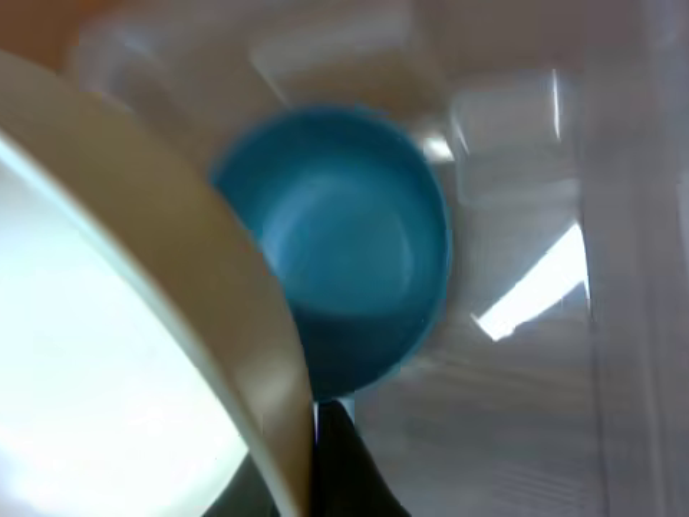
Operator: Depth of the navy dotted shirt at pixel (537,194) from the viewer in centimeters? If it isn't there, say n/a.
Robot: n/a
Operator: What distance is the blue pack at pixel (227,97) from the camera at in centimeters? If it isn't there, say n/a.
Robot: n/a
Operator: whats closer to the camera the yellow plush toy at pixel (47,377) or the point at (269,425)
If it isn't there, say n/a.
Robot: n/a
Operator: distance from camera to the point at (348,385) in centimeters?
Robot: 27.4
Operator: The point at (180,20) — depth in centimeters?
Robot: 24.1
